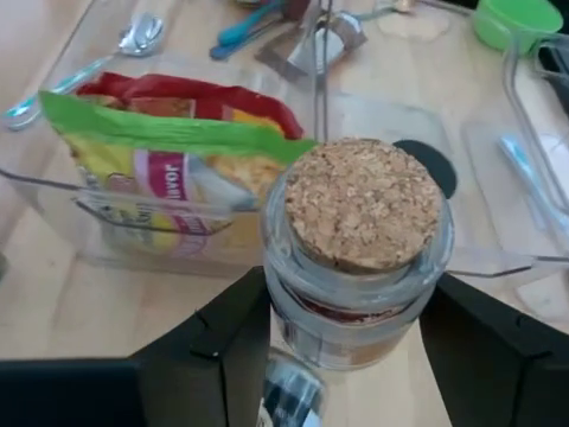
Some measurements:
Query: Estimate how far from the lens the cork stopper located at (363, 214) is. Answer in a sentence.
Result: The z-distance from the camera to the cork stopper located at (363, 214) is 68 mm.
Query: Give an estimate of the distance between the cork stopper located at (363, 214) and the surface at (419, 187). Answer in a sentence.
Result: The real-world distance between the cork stopper located at (363, 214) and the surface at (419, 187) is approximately 12 mm.
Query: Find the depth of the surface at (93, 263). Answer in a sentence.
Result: The z-distance from the camera to the surface at (93, 263) is 264 mm.
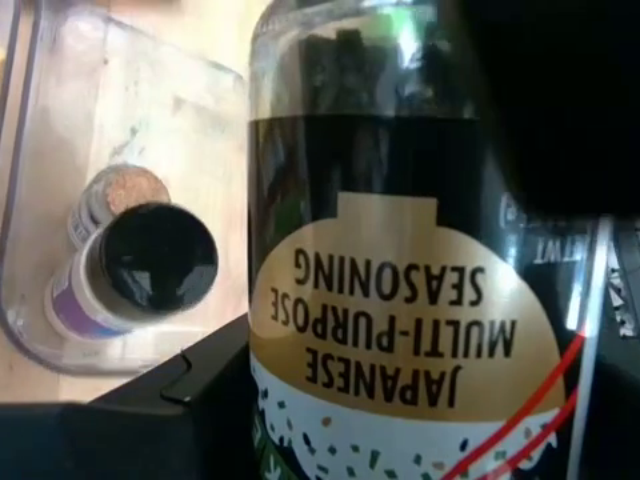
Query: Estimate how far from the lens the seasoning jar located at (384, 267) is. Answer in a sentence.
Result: The z-distance from the camera to the seasoning jar located at (384, 267) is 53 mm.
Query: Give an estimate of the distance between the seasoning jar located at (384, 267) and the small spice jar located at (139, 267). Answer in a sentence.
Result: The real-world distance between the seasoning jar located at (384, 267) and the small spice jar located at (139, 267) is approximately 130 mm.
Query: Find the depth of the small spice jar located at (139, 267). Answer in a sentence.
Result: The z-distance from the camera to the small spice jar located at (139, 267) is 160 mm.
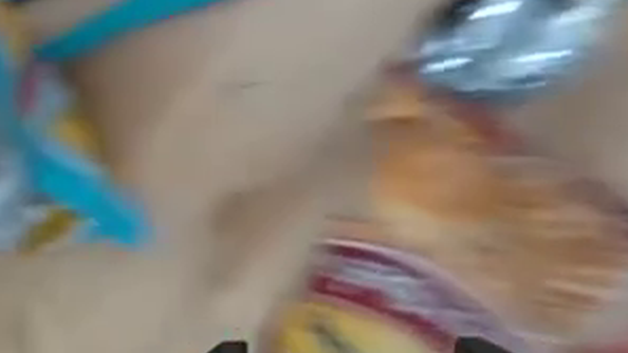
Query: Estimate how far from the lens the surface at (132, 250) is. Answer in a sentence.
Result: The z-distance from the camera to the surface at (132, 250) is 258 mm.
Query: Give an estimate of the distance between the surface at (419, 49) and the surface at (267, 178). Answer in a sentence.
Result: The real-world distance between the surface at (419, 49) and the surface at (267, 178) is approximately 67 mm.
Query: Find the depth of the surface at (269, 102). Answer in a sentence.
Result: The z-distance from the camera to the surface at (269, 102) is 238 mm.
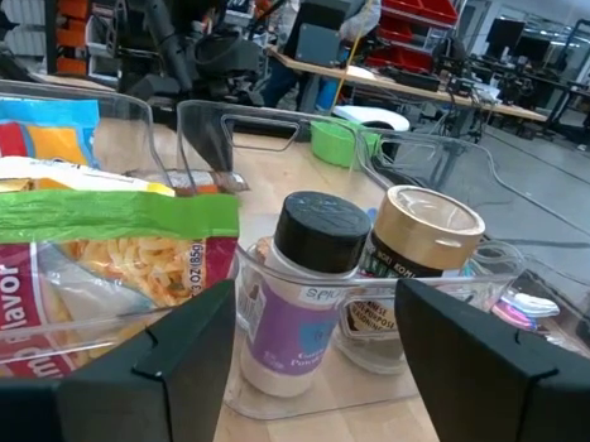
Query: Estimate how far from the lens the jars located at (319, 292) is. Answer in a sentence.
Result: The z-distance from the camera to the jars located at (319, 292) is 194 mm.
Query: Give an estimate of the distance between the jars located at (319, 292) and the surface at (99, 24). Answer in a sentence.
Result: The real-world distance between the jars located at (319, 292) and the surface at (99, 24) is approximately 2293 mm.
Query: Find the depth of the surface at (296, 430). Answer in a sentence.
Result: The z-distance from the camera to the surface at (296, 430) is 222 mm.
